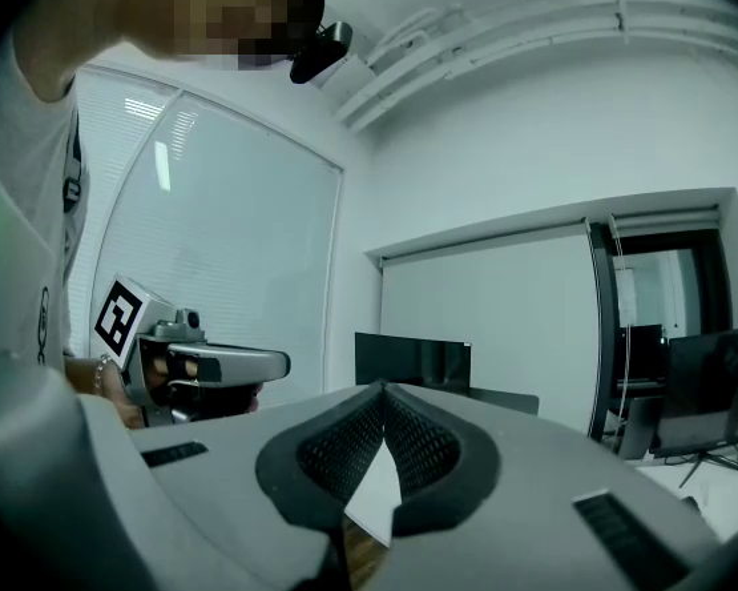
measured distance the surface at x=367, y=242 to the surface at x=493, y=268 - 0.906 meters
further back: the surface at x=310, y=277 or the surface at x=367, y=242 - The surface at x=367, y=242
sensor-to-surface at x=404, y=160 distance - 1.366 meters
proximity winner the surface at x=523, y=165 vs the surface at x=283, y=236 - The surface at x=523, y=165
sensor-to-surface at x=474, y=189 distance - 0.954 meters
